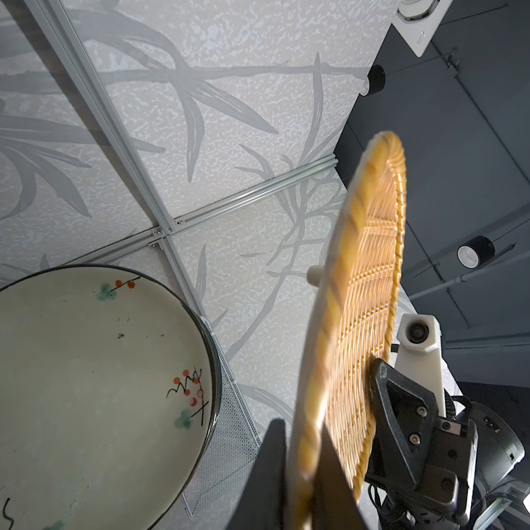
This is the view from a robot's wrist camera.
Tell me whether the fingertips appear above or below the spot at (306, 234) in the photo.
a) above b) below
b
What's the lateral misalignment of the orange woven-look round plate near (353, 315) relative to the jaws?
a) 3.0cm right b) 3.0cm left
a
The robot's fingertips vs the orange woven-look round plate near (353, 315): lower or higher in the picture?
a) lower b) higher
a
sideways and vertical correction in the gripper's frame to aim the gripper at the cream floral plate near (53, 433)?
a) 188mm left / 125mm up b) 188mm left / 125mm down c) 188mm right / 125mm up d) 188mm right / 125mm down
b
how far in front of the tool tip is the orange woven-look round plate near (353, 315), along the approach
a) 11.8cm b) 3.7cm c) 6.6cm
c
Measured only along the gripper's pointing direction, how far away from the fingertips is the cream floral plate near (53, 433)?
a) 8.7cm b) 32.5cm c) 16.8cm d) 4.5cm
a
